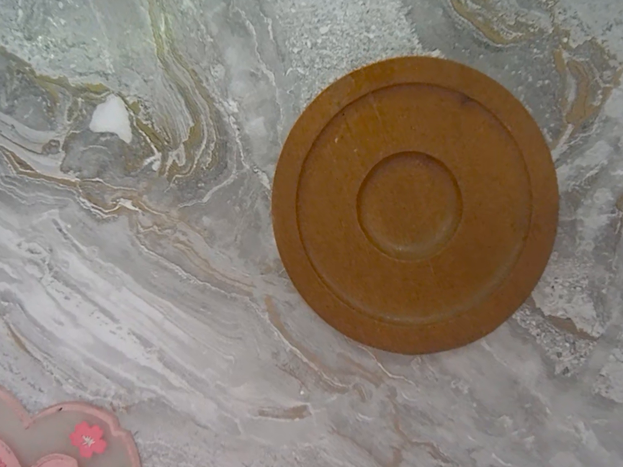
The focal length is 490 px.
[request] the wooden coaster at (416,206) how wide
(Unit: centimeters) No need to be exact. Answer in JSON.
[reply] {"result_cm": 11}
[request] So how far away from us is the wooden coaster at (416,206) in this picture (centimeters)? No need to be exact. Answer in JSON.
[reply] {"result_cm": 20}
